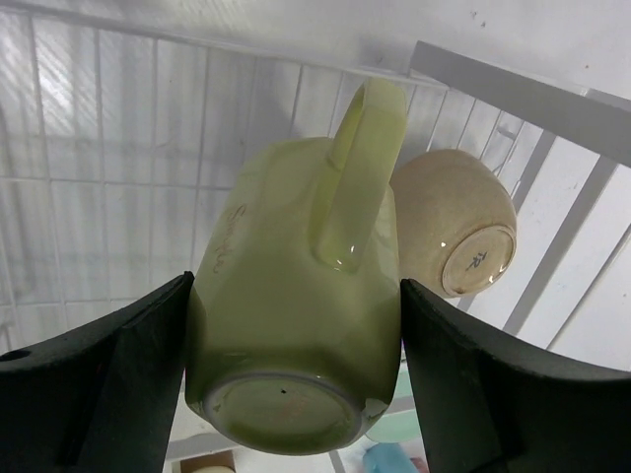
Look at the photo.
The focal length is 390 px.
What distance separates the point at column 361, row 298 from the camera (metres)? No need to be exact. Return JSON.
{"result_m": 0.11}
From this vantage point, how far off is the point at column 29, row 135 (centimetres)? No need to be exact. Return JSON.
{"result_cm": 23}
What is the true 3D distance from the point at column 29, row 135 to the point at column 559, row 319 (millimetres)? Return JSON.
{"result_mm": 670}
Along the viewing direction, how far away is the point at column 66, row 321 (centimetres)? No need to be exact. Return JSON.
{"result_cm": 30}
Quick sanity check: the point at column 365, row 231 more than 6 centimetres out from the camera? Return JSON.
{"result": true}
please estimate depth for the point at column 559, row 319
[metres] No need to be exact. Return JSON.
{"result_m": 0.58}
